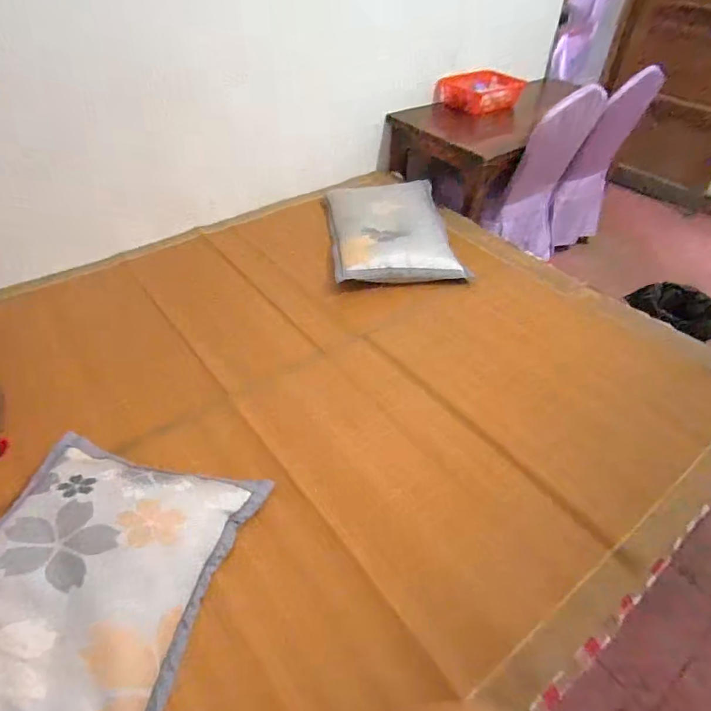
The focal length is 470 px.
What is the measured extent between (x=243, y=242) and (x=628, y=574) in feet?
5.05

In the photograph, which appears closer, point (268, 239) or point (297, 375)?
point (297, 375)

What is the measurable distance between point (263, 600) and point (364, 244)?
45.94 inches

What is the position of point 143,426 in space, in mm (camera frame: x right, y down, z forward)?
(-567, 189, 1255)

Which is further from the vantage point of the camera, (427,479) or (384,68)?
(384,68)

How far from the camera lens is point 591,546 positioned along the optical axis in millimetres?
1004

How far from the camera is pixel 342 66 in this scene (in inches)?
87.85

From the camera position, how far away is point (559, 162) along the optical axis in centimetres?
206.5

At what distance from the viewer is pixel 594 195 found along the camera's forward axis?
8.073 feet

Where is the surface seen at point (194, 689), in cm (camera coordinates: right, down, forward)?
(-26.5, 54.8, 77.1)

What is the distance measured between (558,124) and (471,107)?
19.79 inches

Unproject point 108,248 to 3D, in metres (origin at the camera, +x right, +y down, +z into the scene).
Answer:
(-1.010, -0.438, 1.922)

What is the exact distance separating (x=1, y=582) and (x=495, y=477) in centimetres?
99.3

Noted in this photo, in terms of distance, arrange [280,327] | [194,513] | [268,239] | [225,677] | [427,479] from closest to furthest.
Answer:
[225,677] → [194,513] → [427,479] → [280,327] → [268,239]

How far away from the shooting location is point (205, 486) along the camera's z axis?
98.4 cm

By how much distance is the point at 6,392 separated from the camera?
1195mm

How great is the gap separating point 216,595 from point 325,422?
1.733 ft

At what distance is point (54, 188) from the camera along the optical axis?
5.323 ft

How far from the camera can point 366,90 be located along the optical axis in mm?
2271

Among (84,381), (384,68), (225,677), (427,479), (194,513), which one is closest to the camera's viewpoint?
(225,677)

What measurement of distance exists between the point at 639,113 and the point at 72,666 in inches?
107.49

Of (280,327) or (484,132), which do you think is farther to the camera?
(484,132)

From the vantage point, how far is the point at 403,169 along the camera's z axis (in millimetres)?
2153
